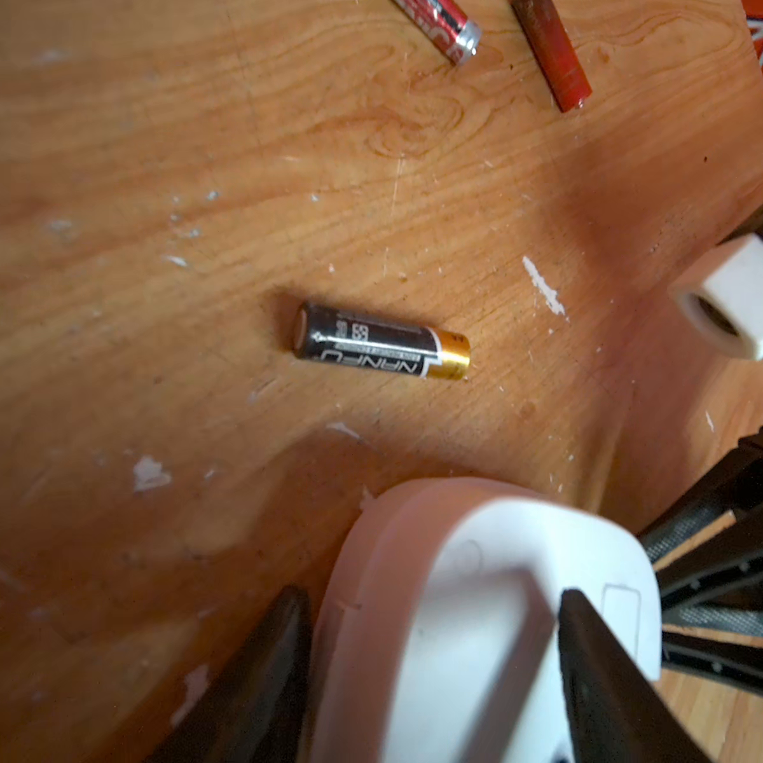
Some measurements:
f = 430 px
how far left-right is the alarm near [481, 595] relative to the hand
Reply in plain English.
It comes to 7 millimeters right.
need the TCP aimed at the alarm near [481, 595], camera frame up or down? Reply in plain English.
Go up to aim at the alarm near [481, 595].
